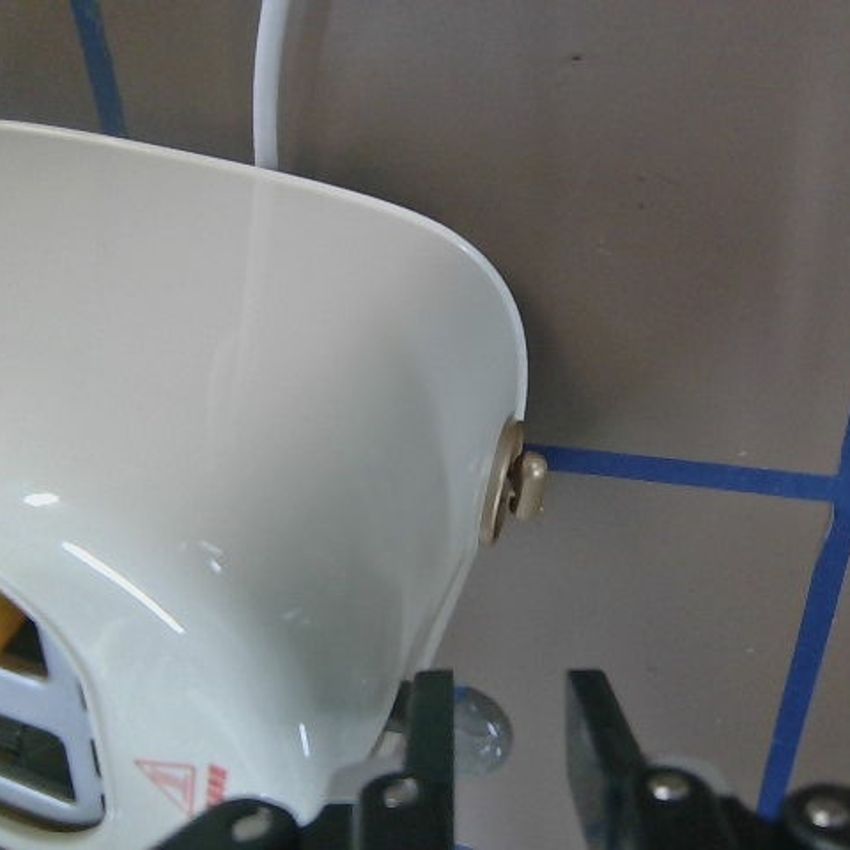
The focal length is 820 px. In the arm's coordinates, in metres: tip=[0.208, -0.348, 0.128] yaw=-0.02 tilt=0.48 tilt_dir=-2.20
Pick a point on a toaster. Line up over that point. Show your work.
Toaster: at (202, 399)
Going straight down, the gripper lands at: (599, 419)
Offset right in the picture ≈ -0.063 m
Offset up in the picture ≈ 0.059 m
Picture right, in the arm's axes = (cos(yaw), sin(yaw)) = (cos(-0.02), sin(-0.02)) = (1.000, -0.020)
Picture up, in the arm's axes = (-sin(yaw), cos(yaw)) = (0.020, 1.000)
Move = offset right · picture right + offset up · picture up = -0.063 · (1.000, -0.020) + 0.059 · (0.020, 1.000) = (-0.062, 0.060) m
New position = tip + move = (0.208, -0.348) + (-0.062, 0.060) = (0.146, -0.288) m
Length of the move = √((-0.062)² + 0.060²) = 0.086 m
Already lined up (within 0.02 m)? 0.086 ≥ 0.02, so no
